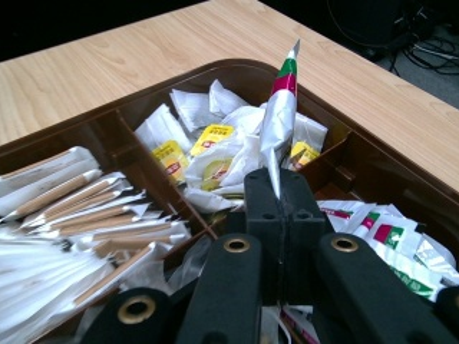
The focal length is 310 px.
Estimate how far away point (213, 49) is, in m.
0.398
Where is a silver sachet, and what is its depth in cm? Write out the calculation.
Pixel: (281, 101)
Endpoints: (264, 115), (295, 120)
Span in the image = √((295 - 264)² + (120 - 115)²) = 31 px
True span ≈ 1.3 cm
Depth = focal length · true span / span in the image = 310 · 1.3 / 31 = 13.0 cm
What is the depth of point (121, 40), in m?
0.407
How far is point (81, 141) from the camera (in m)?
0.228
